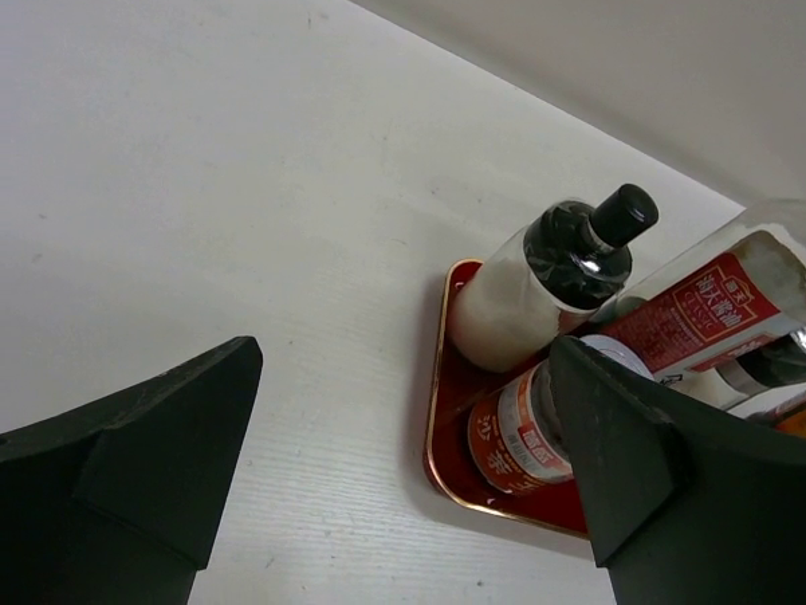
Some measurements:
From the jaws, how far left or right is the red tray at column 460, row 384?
31mm right.
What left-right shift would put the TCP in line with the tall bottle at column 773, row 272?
170mm right.
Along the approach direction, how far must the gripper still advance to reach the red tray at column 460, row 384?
Approximately 80mm.
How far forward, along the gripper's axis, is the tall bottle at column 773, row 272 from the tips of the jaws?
Approximately 78mm.
